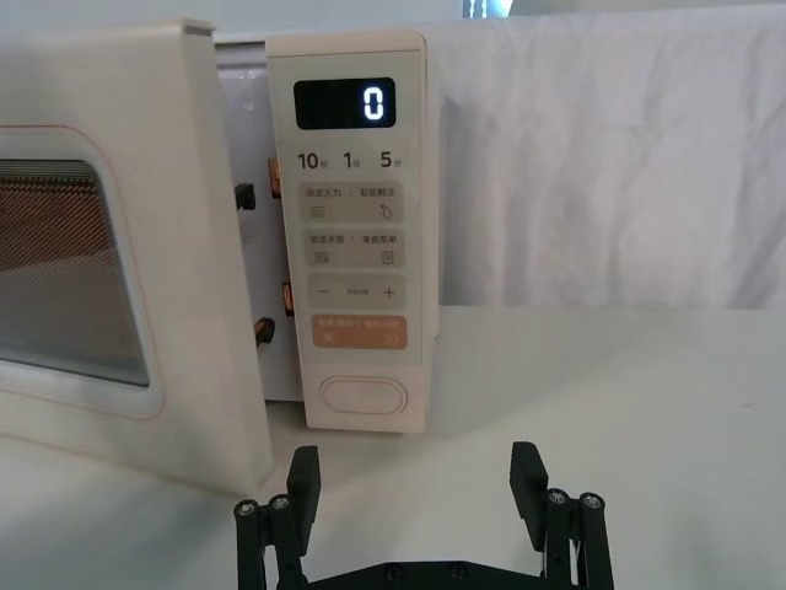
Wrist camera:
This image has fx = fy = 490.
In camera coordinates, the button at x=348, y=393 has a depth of 31.5cm.
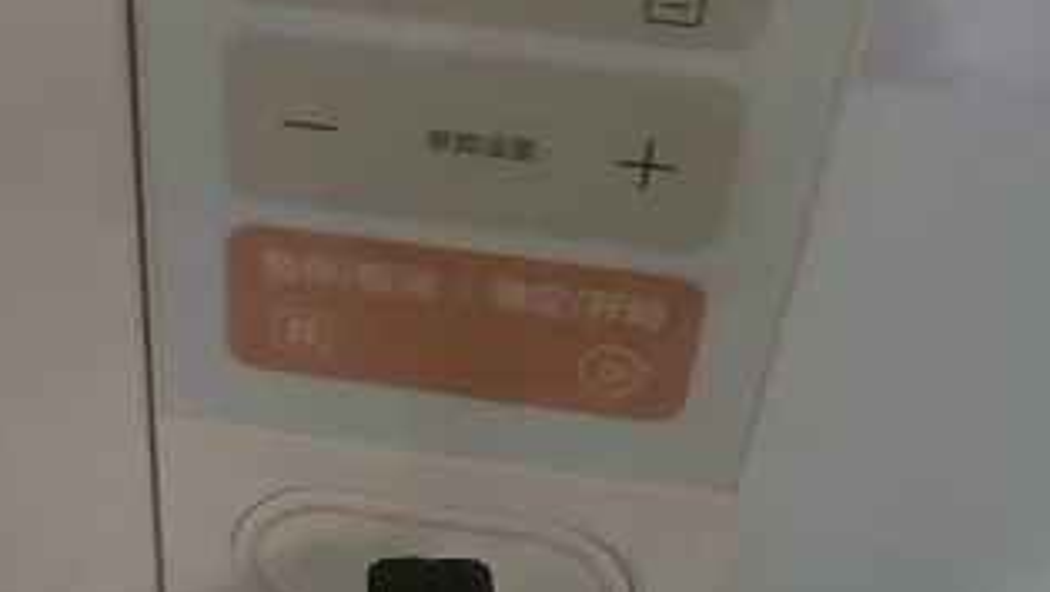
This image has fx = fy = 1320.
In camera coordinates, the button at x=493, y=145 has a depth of 15.0cm.
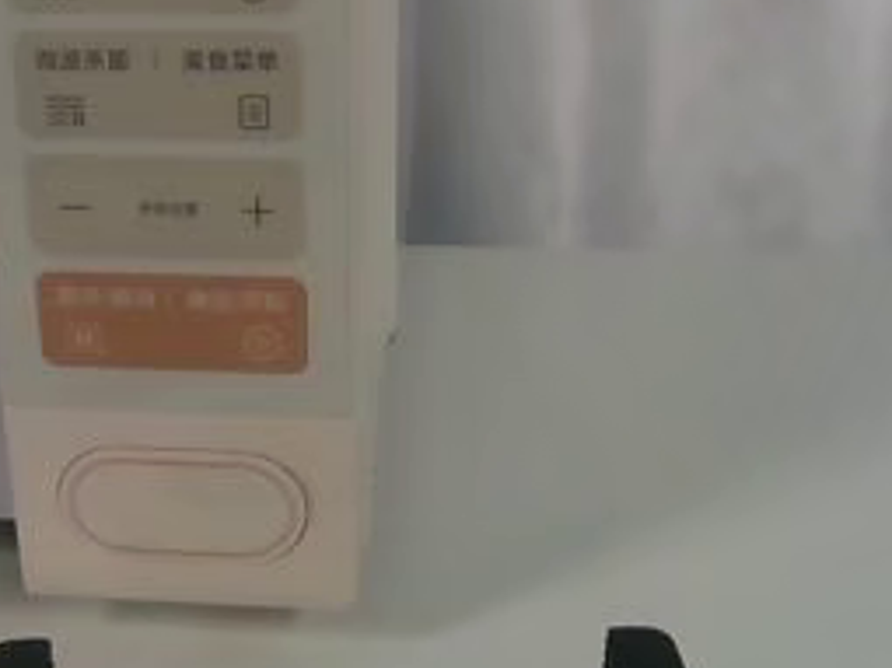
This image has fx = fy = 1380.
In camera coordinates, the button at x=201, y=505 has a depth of 31.4cm.
